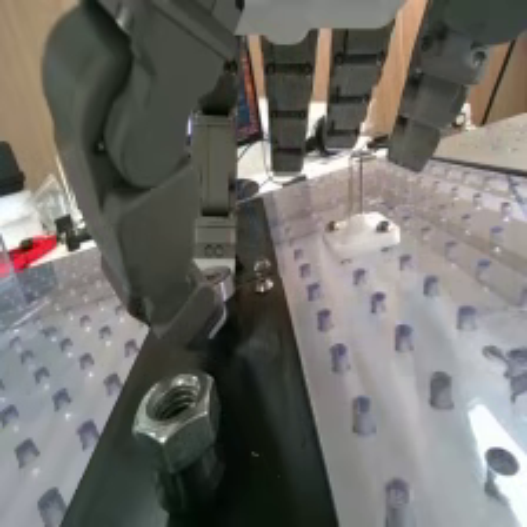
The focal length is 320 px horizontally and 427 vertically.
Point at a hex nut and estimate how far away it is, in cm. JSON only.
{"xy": [165, 441], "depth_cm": 7.0}
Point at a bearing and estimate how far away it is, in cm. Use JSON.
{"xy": [219, 281], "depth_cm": 14.0}
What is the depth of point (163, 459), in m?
0.07
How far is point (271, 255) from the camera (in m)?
0.20
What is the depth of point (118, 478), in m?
0.09
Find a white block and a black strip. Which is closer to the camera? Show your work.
White block: at (363, 238), depth ~ 18.8 cm
Black strip: at (264, 441), depth ~ 8.7 cm
Compare the depths: 8.7 < 18.8
Closer to the camera: black strip
